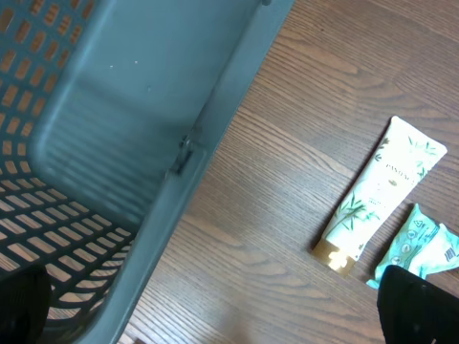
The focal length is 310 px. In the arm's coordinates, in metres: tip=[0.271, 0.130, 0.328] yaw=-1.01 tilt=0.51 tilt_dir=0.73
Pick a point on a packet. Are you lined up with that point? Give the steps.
Packet: pixel (428, 249)
Spot straight below the gripper: (232, 209)
Offset right in the image ≈ 0.235 m
Offset up in the image ≈ -0.041 m
Image right, in the arm's axes = (cos(yaw), sin(yaw)) = (cos(-1.01), sin(-1.01)) = (0.532, -0.847)
Image up, in the arm's axes = (-sin(yaw), cos(yaw)) = (0.847, 0.532)
Move = offset right × image right + offset up × image up = 0.235 × (0.532, -0.847) + (-0.041) × (0.847, 0.532) = (0.090, -0.221) m
Goal = tip + move = (0.271, 0.130) + (0.090, -0.221) = (0.361, -0.091) m
Length of the move = √(0.090² + (-0.221)²) = 0.239 m
Lined up (within 0.02 m)? 0.239 ≥ 0.02, so no
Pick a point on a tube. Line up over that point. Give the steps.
Tube: pixel (409, 153)
Spot straight below the gripper: (232, 209)
Offset right in the image ≈ 0.225 m
Offset up in the image ≈ 0.076 m
Image right, in the arm's axes = (cos(yaw), sin(yaw)) = (cos(-1.01), sin(-1.01)) = (0.532, -0.847)
Image up, in the arm's axes = (-sin(yaw), cos(yaw)) = (0.847, 0.532)
Move = offset right × image right + offset up × image up = 0.225 × (0.532, -0.847) + 0.076 × (0.847, 0.532) = (0.184, -0.150) m
Goal = tip + move = (0.271, 0.130) + (0.184, -0.150) = (0.455, -0.020) m
Length of the move = √(0.184² + (-0.150)²) = 0.237 m
Lined up before the move (within 0.02 m)? 0.237 ≥ 0.02, so no
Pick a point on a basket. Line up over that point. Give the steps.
Basket: pixel (73, 95)
Spot straight below the gripper: (232, 209)
Offset right in the image ≈ -0.238 m
Offset up in the image ≈ 0.167 m
Image right, in the arm's axes = (cos(yaw), sin(yaw)) = (cos(-1.01), sin(-1.01)) = (0.532, -0.847)
Image up, in the arm's axes = (-sin(yaw), cos(yaw)) = (0.847, 0.532)
Move = offset right × image right + offset up × image up = -0.238 × (0.532, -0.847) + 0.167 × (0.847, 0.532) = (0.015, 0.290) m
Goal = tip + move = (0.271, 0.130) + (0.015, 0.290) = (0.286, 0.420) m
Length of the move = √(0.015² + 0.290²) = 0.290 m
Lined up before the move (within 0.02 m)? 0.290 ≥ 0.02, so no
